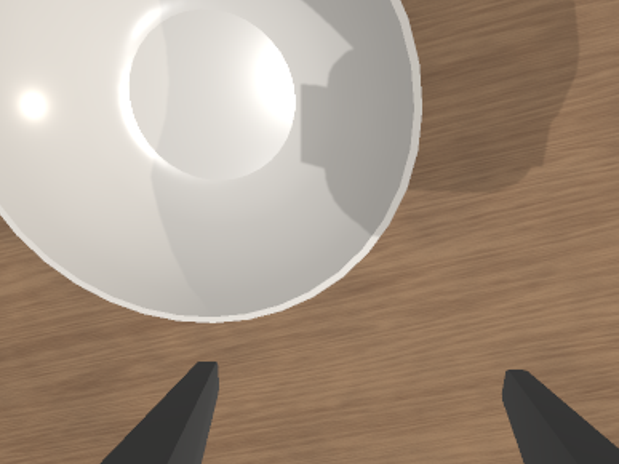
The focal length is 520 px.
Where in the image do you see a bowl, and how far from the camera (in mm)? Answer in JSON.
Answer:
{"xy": [181, 77], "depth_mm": 237}

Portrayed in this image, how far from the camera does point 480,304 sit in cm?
27.5

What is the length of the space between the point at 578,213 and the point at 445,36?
0.11 meters

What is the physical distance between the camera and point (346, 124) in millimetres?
228

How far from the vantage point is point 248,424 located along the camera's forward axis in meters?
0.32

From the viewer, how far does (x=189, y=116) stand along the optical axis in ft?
0.80

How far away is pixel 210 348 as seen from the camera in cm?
29.9

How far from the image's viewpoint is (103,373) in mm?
312

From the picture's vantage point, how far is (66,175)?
238 millimetres

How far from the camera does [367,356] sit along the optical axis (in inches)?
11.55

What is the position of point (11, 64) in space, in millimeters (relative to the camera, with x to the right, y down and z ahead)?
(-120, -68, 215)

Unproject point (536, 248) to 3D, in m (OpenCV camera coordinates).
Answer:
(0.115, 0.009, 0.261)
